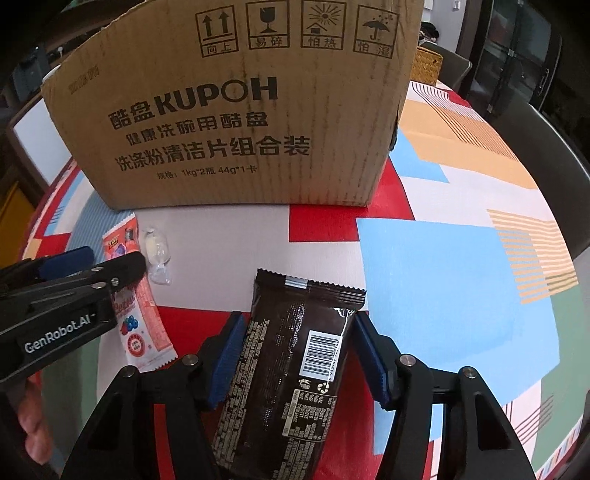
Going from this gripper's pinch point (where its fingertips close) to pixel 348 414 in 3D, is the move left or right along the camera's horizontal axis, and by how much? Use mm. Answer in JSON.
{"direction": "right", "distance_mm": 25}

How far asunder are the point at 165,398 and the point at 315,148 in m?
0.131

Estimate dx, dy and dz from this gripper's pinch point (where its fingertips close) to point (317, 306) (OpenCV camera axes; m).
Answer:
(0.008, -0.011, -0.018)

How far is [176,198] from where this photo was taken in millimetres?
152

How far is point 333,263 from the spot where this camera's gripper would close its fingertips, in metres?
0.039

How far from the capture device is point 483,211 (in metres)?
0.166

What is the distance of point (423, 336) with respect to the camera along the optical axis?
11.7 centimetres

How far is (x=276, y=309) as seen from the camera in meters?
0.111

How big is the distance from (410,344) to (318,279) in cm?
7.0

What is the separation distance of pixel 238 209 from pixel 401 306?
13.0 centimetres

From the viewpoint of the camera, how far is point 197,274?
13.8 centimetres

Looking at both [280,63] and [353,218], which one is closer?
[280,63]

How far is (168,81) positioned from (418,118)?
311mm

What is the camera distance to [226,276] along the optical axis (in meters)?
0.137

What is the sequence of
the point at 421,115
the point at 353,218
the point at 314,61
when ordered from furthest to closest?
the point at 421,115 > the point at 353,218 > the point at 314,61

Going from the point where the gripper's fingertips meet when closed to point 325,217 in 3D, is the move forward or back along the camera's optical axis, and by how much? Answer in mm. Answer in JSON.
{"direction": "forward", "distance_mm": 29}

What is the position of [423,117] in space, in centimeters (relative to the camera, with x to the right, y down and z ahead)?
(18.2, -19.9, 25.1)

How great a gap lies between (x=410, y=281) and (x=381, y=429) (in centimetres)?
9.4

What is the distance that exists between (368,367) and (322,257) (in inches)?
3.01

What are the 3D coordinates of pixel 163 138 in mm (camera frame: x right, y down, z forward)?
(-78, -67, 102)

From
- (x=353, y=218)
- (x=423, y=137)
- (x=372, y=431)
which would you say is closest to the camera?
(x=372, y=431)

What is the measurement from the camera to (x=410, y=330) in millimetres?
119

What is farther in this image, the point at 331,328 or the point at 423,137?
the point at 423,137

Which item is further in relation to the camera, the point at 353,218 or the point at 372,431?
the point at 353,218

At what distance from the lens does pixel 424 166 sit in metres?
0.192

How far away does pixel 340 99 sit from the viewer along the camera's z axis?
0.086 metres

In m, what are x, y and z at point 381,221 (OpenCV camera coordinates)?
(0.061, -0.024, 0.157)
